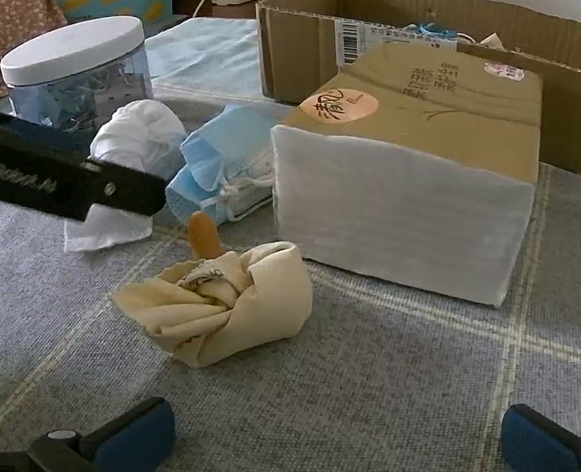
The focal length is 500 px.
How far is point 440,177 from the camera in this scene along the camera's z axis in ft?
0.531

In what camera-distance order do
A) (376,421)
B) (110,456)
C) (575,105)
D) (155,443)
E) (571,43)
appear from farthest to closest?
(571,43) → (575,105) → (376,421) → (155,443) → (110,456)

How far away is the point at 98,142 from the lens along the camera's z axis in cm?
23.5

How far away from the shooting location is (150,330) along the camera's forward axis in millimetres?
147

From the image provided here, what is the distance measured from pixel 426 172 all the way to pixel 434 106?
40 mm

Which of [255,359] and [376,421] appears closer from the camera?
[376,421]

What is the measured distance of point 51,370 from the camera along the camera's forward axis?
0.169 meters

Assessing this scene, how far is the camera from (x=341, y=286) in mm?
195

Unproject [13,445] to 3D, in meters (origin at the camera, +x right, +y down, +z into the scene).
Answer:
(-0.095, 0.067, 0.142)

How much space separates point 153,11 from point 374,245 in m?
0.889

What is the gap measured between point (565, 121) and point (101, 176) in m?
0.236

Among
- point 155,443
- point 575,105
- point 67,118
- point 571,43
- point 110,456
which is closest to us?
point 110,456

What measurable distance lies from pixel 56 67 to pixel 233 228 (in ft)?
0.492

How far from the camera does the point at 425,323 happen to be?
0.586 ft

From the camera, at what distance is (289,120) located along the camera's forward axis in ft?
0.600

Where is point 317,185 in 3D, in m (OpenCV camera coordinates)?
(0.009, -0.018, 0.184)

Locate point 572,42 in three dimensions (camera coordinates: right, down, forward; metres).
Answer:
(0.209, -0.154, 0.325)

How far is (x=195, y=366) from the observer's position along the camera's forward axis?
0.165m

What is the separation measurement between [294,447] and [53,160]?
0.124 metres

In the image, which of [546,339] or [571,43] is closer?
[546,339]

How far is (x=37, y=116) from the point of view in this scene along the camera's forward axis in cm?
28.5

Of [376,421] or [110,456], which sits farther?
[376,421]

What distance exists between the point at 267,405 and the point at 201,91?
279mm
